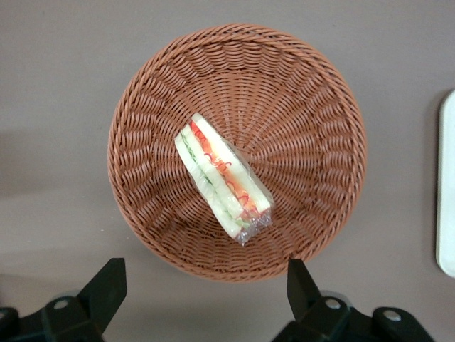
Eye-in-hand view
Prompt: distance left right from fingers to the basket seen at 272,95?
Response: right 0.066 m

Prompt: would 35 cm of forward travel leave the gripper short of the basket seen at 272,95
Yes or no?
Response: no

